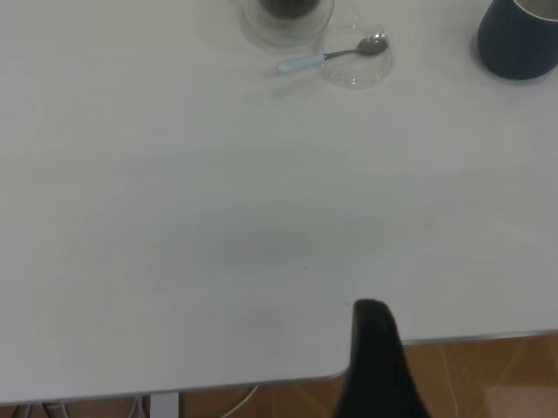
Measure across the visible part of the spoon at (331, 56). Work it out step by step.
True size ≈ 12.6 cm
Endpoints: (280, 72), (386, 41)
Size in the image = √((386 - 280)² + (72 - 41)²) = 110 px
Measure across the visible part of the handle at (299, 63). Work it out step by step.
True size ≈ 5.2 cm
Endpoints: (278, 68), (324, 59)
Size in the image = √((324 - 278)² + (68 - 59)²) = 47 px
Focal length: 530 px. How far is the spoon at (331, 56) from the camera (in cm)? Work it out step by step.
Distance from the camera = focal length × true size / size in the image = 530 × 12.6 / 110 = 60.7 cm
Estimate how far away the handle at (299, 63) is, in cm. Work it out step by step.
Distance from the camera = focal length × true size / size in the image = 530 × 5.2 / 47 = 58.6 cm
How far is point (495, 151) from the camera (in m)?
0.54
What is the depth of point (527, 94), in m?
0.58
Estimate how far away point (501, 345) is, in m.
1.39
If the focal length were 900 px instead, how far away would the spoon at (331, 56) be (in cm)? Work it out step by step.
Distance from the camera = focal length × true size / size in the image = 900 × 12.6 / 110 = 103.1 cm
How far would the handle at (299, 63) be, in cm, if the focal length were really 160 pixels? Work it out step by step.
Distance from the camera = focal length × true size / size in the image = 160 × 5.2 / 47 = 17.7 cm
